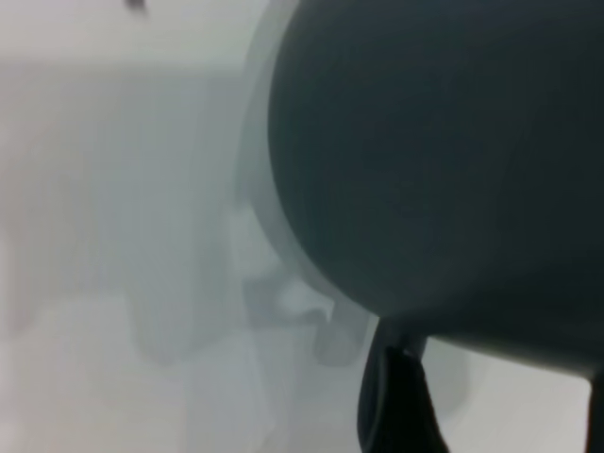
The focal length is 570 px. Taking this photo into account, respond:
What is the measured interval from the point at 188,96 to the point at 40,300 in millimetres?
52

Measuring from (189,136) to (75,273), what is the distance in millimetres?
38

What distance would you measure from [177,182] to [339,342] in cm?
6.3

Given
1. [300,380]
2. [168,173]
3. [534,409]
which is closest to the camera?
[168,173]

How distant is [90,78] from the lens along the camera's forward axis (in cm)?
11.5

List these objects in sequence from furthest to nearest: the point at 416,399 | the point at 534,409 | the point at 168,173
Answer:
1. the point at 534,409
2. the point at 168,173
3. the point at 416,399

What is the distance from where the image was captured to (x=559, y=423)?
0.218 m

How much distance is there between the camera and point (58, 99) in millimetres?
113

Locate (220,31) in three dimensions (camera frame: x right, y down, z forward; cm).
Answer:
(-1.7, -4.4, 12.8)

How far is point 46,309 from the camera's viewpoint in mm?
116

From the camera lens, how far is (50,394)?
4.67 inches

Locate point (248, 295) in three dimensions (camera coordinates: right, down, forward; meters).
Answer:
(-0.012, 0.016, 0.140)

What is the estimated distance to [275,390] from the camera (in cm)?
14.8

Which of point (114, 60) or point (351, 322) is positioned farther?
point (351, 322)

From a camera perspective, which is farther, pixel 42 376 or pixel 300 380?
pixel 300 380

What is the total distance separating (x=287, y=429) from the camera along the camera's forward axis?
5.96 inches

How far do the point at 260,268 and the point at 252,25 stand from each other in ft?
0.187

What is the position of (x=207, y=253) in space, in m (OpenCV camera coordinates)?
(-0.021, 0.005, 0.133)

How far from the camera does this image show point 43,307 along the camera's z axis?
11.6 cm

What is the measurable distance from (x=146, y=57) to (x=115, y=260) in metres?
0.043

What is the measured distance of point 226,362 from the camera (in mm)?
139

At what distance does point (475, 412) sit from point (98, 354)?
12.7cm

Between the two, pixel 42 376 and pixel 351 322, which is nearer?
pixel 42 376
